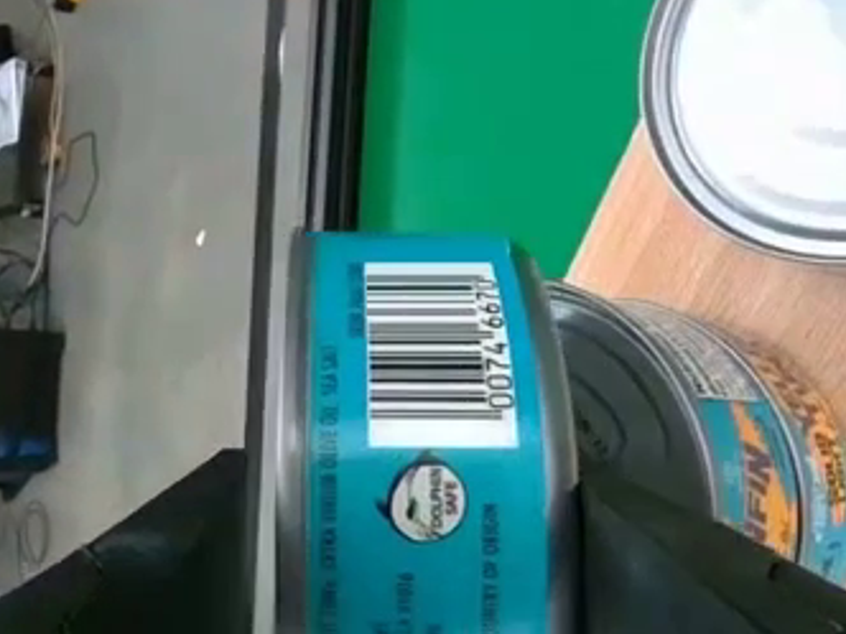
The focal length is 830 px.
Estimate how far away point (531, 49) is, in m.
0.29
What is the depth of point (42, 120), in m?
2.98
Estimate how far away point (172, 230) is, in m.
2.24
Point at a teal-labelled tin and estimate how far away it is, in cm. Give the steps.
Position in the image: (419, 535)
Opposite edges: (281, 510), (572, 510)
Size in pixels = 572 - 281 = 291 px
Real size ~ 3.2 cm
Distance = focal length * real size / size in pixels = 830 * 3.2 / 291 = 9.1 cm
